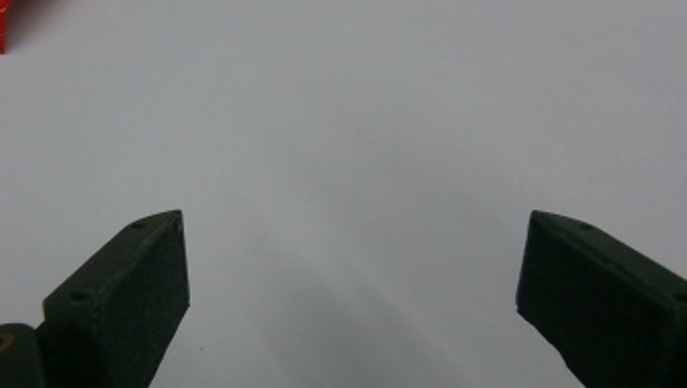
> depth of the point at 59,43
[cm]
17.8 cm.
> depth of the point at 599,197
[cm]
18.4 cm.
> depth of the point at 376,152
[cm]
17.6 cm.
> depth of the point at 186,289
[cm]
9.4 cm.
